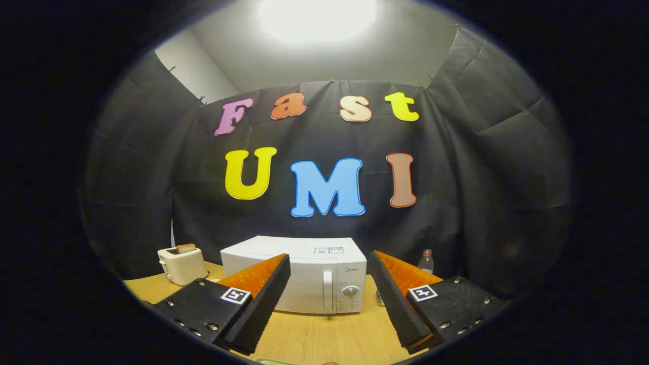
estimated 3D distance, the spot at x=374, y=289 to the bottle at x=426, y=261 (centimeters) = 24.6
more distant: the spot at x=300, y=172 or the white microwave at x=304, y=276 = spot at x=300, y=172
distance from the spot at x=268, y=257 to the white microwave at x=304, y=276 (centimeters) = 10.8
viewer distance to the bottle at x=426, y=261 (centimeters) = 40.5
lens-to-spot at x=295, y=264 distance (centimeters) = 36.0
the spot at x=335, y=128-the spot at x=374, y=289 closer to camera = spot at x=374, y=289
closest between the spot at x=268, y=257 and the spot at x=422, y=119 = spot at x=268, y=257
